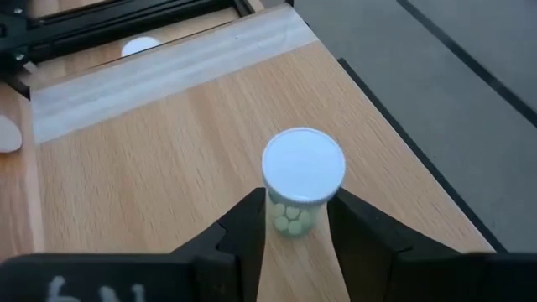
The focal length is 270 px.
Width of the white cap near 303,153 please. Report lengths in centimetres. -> 2.6 centimetres, roughly.
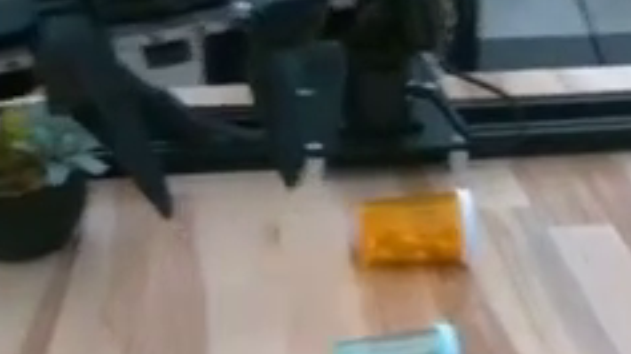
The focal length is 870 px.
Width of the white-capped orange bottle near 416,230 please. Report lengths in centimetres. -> 4.3 centimetres, roughly.
